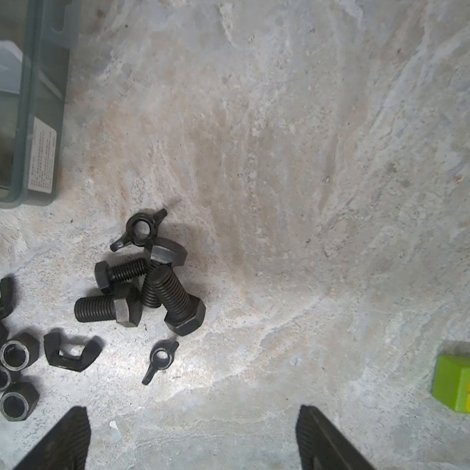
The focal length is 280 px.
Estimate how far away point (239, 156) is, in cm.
19.0
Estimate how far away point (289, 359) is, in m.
0.20
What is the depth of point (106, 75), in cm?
18.7
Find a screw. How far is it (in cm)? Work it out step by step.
Pixel: (110, 275)
Opposite edges: (96, 282), (141, 258)
Size in the image = sqrt((141 - 96)^2 + (282 - 258)^2) = 51 px
Actual size: about 3.2 cm
Distance = focal length * actual size / size in the image = 280 * 3.2 / 51 = 17.6 cm
